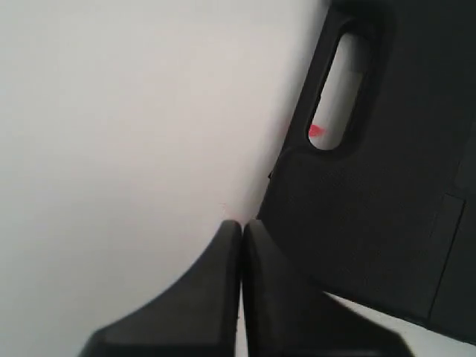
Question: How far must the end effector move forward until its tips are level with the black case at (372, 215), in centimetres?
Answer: 9.9 cm

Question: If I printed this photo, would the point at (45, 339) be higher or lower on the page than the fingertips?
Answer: lower

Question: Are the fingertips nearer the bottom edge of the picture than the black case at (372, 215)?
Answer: yes

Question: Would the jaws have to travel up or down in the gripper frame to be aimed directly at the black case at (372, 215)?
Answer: down

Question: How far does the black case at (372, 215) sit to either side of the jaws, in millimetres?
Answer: 83 mm to the right

